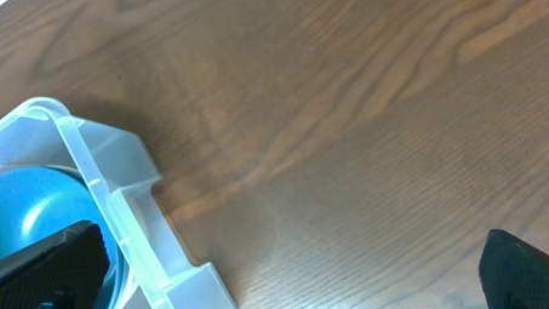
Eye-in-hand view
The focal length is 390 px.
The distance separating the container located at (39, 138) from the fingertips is 13.4 in.
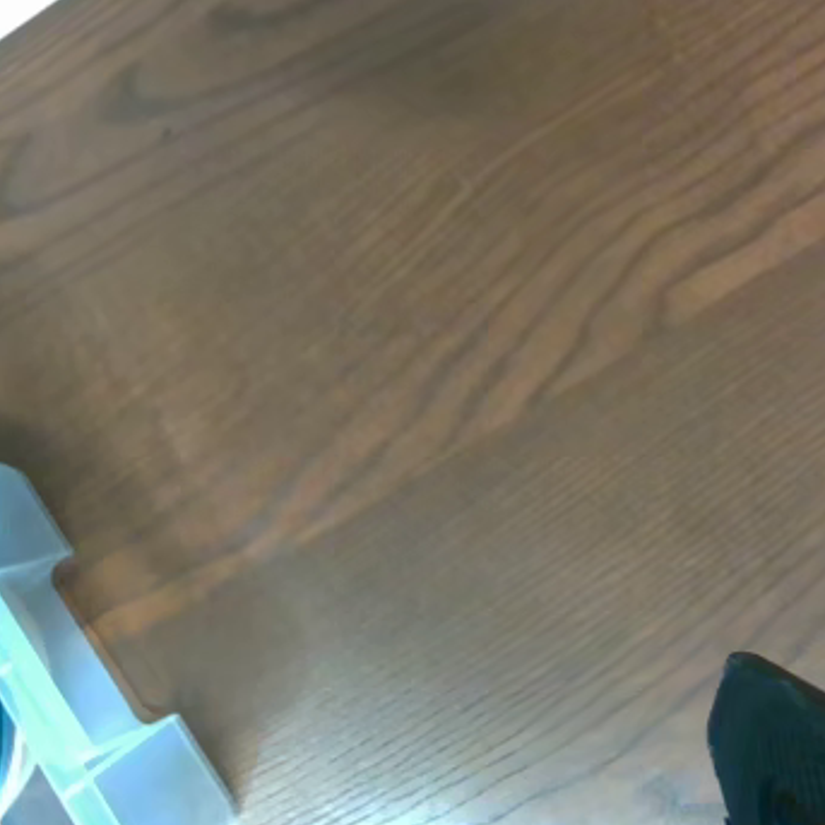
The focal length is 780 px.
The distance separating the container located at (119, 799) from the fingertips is 10.3 in.
